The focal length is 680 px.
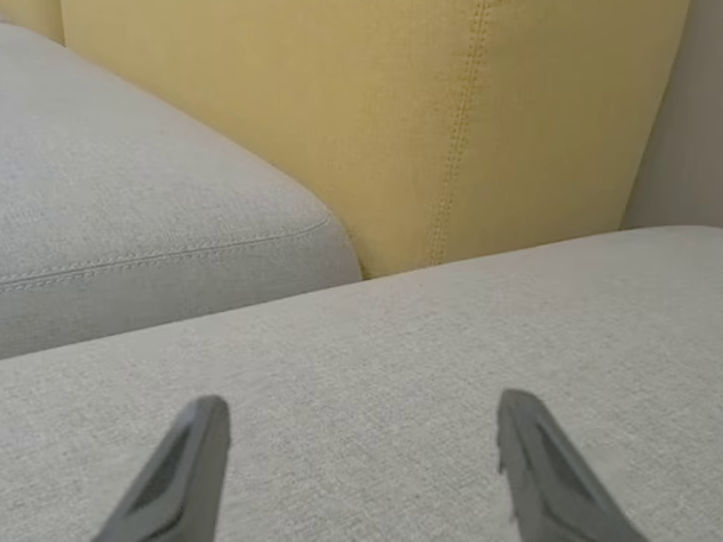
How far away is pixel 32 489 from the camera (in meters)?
0.217

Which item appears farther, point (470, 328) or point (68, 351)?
point (470, 328)

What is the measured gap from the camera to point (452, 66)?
0.583 metres

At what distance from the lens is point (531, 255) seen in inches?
19.66

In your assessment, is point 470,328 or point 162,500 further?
point 470,328

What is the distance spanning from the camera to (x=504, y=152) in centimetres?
61.5

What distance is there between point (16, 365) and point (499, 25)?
444 millimetres

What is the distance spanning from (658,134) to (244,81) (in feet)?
1.537

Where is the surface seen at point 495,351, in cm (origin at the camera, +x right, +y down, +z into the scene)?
(6.5, 3.9, 32.7)

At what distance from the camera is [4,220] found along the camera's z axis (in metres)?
0.488

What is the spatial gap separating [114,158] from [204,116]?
1.097 ft

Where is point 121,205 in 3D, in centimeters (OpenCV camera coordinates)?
(-18.6, -5.0, 53.8)

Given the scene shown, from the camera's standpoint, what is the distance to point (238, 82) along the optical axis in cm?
83.5

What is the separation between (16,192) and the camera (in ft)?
1.701

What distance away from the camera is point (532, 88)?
59.9 cm

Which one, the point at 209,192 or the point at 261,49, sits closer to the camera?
the point at 209,192

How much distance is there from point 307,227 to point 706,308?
1.085ft
